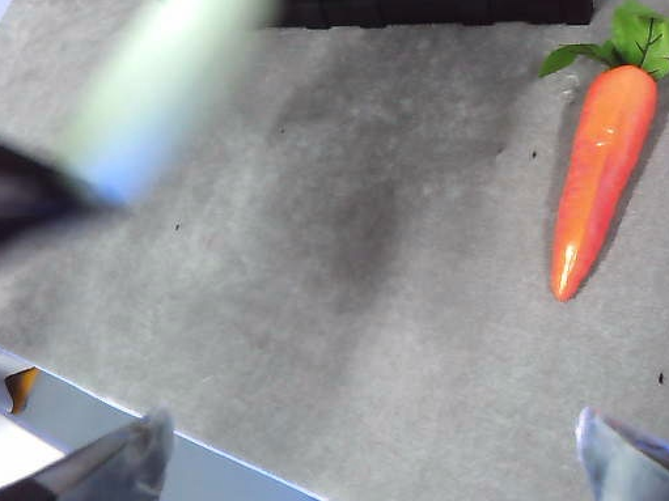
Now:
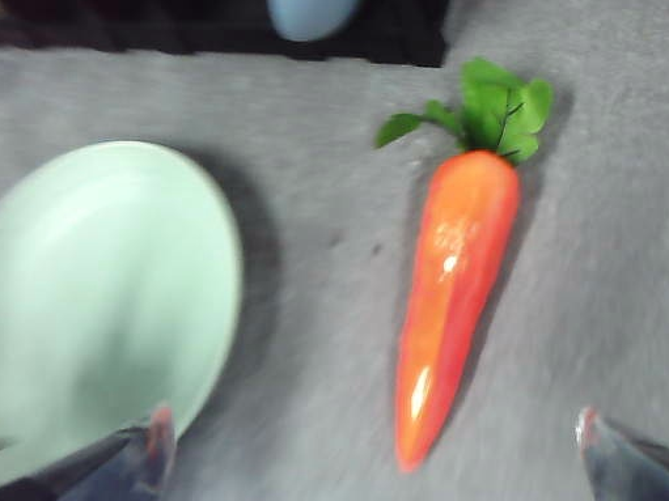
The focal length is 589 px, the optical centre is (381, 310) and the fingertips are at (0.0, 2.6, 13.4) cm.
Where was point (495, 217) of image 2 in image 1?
[639, 112]
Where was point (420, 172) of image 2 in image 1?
[572, 97]
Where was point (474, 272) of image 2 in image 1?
[621, 151]
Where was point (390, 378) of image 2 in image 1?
[545, 242]
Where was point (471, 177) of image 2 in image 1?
[621, 83]
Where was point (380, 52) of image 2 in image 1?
[541, 9]
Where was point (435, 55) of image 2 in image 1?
[586, 12]
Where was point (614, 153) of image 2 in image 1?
out of view
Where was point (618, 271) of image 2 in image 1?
out of view
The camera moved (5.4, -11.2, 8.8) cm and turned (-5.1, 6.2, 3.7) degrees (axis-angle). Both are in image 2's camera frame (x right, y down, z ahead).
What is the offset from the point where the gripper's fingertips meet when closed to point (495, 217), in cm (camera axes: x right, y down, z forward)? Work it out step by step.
In image 1: (639, 112)
Lens distortion: small
Without the rotation = (639, 112) rotated by (5.1, -6.2, -3.7) degrees = (559, 47)
Shift in y = 47 - 217 = -170 px
Pixels from centre = 47 - 310 = -263 px
Depth = (focal length * move down - pixels from centre * move ahead) / shift = (589 * (-11.2) - (-263) * 8.8) / (-170) = (-6596.8 - (-2314.4)) / (-170) = -4282.4 / (-170) = 25.2 cm
Right of the camera = (x - centre x) * depth / focal length = (495 - 381) * 25.2 / 589 = 4.9 cm
Down from the camera = (y - centre y) * depth / focal length = (217 - 310) * 25.2 / 589 = -4.0 cm
Offset = (right, down, depth) - fingertips = (4.9, -4.0, 25.2) - (0.0, 2.6, 13.4) = (4.9, -6.6, 11.8) cm
Is that point where the fingertips would close? no
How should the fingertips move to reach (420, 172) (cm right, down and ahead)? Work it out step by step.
In image 1: (572, 97)
Lens distortion: small
Without the rotation = (572, 97) rotated by (5.1, -6.2, -3.7) degrees = (494, 32)
Shift in y = 32 - 172 = -140 px
Pixels from centre = 32 - 310 = -278 px
Depth = (focal length * move down - pixels from centre * move ahead) / shift = (589 * (-11.2) - (-278) * 8.8) / (-140) = (-6596.8 - (-2446.4)) / (-140) = -4150.4 / (-140) = 29.6 cm
Right of the camera = (x - centre x) * depth / focal length = (420 - 381) * 29.6 / 589 = 2.0 cm
Down from the camera = (y - centre y) * depth / focal length = (172 - 310) * 29.6 / 589 = -6.9 cm
Offset = (right, down, depth) - fingertips = (2.0, -6.9, 29.6) - (0.0, 2.6, 13.4) = (2.0, -9.5, 16.2) cm
Is that point where the fingertips would close? no
